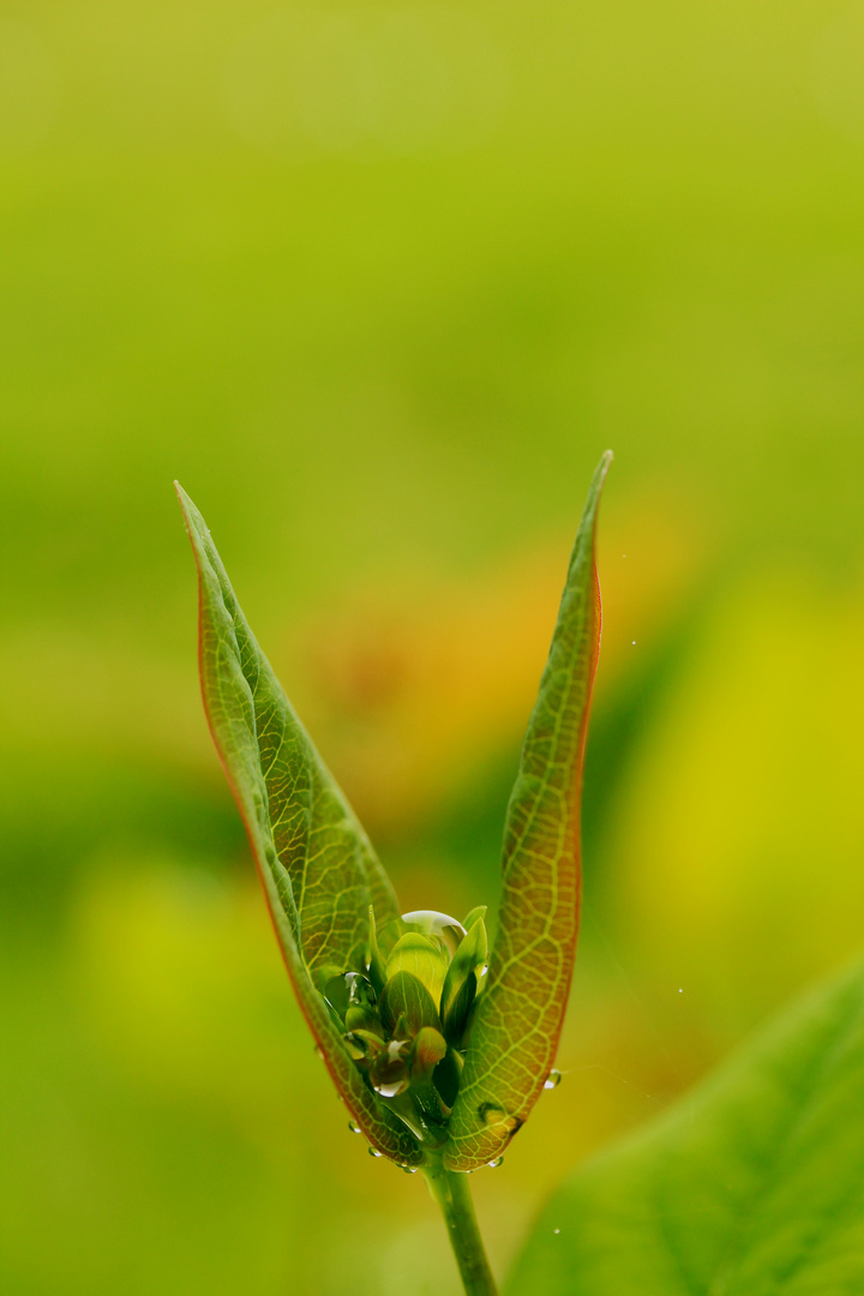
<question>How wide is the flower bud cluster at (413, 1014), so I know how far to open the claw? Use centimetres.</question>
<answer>0.8 centimeters</answer>
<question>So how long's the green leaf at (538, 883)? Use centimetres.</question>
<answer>3.7 centimeters</answer>
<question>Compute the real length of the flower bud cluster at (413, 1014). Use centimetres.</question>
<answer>1.2 centimeters</answer>
